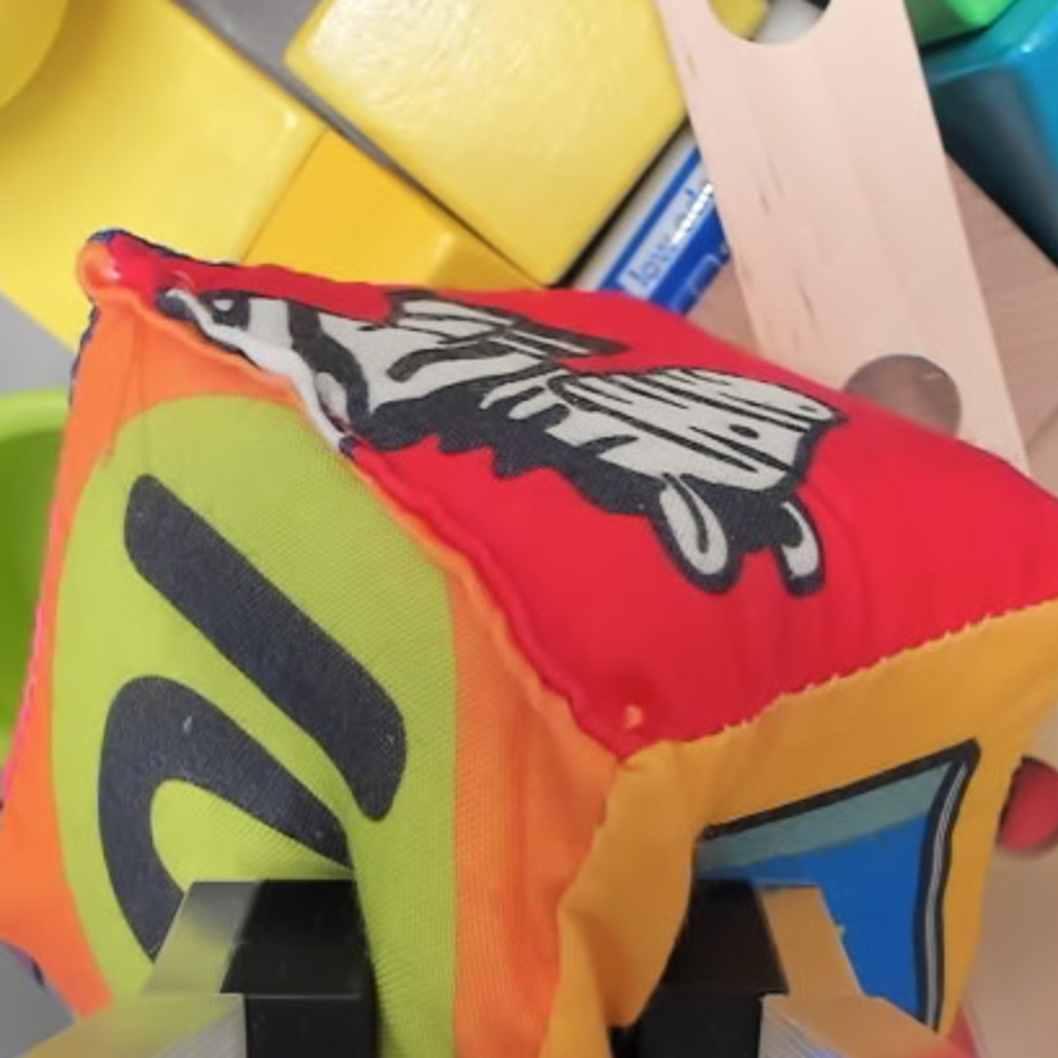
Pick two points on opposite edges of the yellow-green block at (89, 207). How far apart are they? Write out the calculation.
True size: about 4.4 cm
Endpoints: (20, 303), (213, 37)
Apparent size = sqrt((213 - 20)^2 + (303 - 37)^2) = 329 px
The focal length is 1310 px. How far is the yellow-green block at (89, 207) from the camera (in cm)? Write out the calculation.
Depth = focal length * true size / apparent size = 1310 * 4.4 / 329 = 17.5 cm
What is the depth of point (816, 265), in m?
0.15
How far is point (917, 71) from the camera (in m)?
0.14
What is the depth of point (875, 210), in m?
0.15
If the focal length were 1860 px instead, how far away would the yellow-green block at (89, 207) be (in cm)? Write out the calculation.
Depth = focal length * true size / apparent size = 1860 * 4.4 / 329 = 24.9 cm
